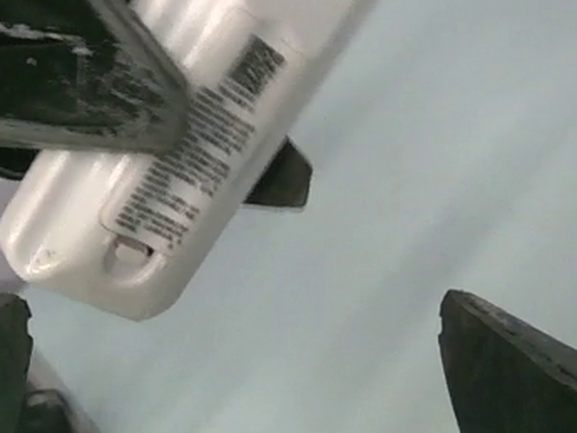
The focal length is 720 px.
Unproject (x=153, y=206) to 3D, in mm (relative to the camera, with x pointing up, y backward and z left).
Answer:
(2, -158, 30)

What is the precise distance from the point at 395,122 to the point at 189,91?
480 mm

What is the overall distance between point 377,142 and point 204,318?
200 mm

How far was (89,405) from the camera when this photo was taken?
56.0 centimetres

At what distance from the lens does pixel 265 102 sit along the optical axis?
15.9cm

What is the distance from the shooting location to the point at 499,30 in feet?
2.03

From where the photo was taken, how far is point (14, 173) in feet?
0.68

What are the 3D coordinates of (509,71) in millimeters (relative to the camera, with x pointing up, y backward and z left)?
(115, -583, -173)

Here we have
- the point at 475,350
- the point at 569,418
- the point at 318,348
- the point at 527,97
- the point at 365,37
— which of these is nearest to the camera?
the point at 569,418

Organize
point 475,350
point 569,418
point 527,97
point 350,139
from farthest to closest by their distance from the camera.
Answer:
point 350,139
point 527,97
point 475,350
point 569,418

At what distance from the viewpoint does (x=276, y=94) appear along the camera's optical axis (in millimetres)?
160

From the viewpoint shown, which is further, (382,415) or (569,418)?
(382,415)

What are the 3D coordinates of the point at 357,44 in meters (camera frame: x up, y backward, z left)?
(0.165, -0.697, -0.064)

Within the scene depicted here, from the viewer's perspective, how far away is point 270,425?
478mm

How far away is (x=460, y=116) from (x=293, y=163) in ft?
1.38

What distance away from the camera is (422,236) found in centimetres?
51.9

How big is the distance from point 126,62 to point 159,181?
2.8 cm

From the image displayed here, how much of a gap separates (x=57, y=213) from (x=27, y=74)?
3.0 cm

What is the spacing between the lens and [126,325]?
1.956ft

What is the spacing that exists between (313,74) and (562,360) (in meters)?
0.08

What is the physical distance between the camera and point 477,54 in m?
0.61

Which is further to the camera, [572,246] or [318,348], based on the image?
[318,348]

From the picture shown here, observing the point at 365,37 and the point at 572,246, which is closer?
the point at 572,246
